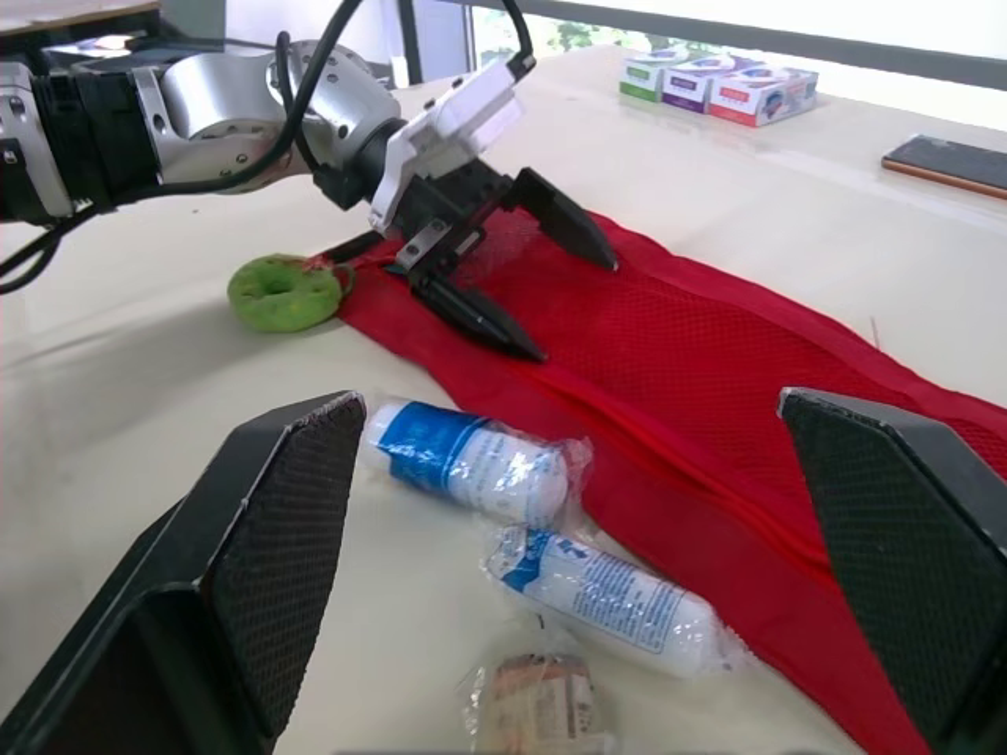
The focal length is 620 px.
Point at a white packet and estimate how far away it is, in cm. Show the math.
Position in the image: (509, 475)
Opposite edges: (463, 504), (483, 418)
Span in pixels = √((483 − 463)² + (504 − 418)²) = 88 px
Actual span ≈ 3.4 cm
Distance = focal length × actual span / span in pixels = 620 × 3.4 / 88 = 24.0 cm
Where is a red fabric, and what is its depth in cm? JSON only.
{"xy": [672, 354], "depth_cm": 29.6}
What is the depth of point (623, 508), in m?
0.231
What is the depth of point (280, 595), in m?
0.069
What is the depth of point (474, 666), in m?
0.196
